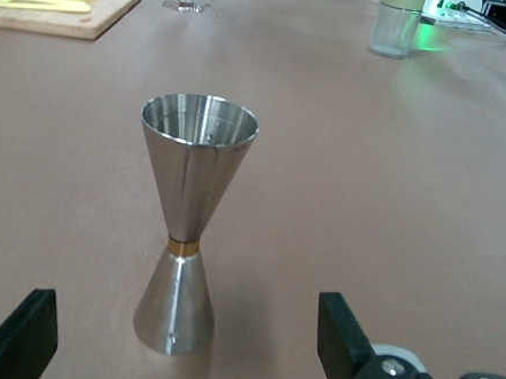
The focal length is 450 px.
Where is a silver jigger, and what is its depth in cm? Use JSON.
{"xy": [194, 158], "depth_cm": 16.1}
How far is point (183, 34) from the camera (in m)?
0.71
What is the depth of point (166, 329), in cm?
21.1
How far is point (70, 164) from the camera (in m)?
0.34
